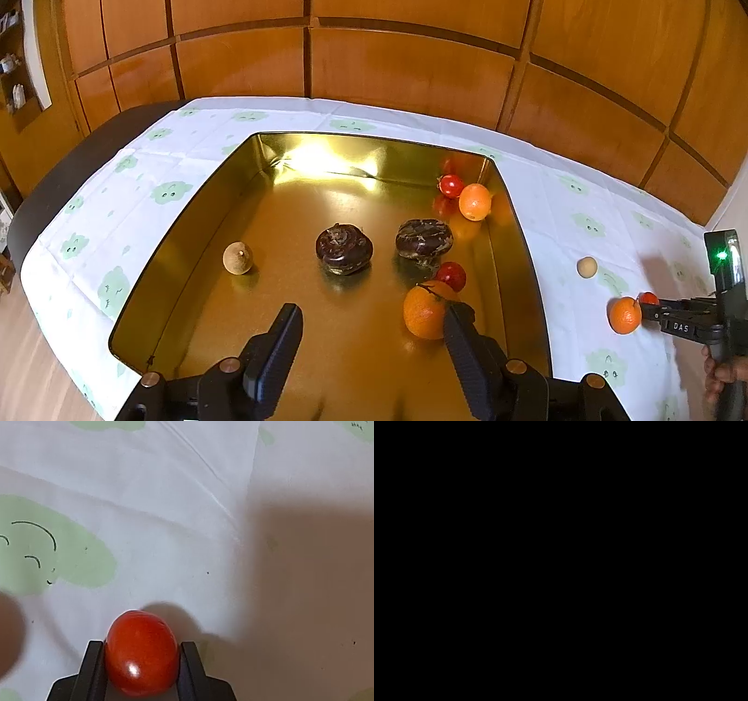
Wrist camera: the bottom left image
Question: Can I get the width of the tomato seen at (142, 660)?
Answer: 2.6 cm

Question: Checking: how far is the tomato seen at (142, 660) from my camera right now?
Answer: 10.7 cm

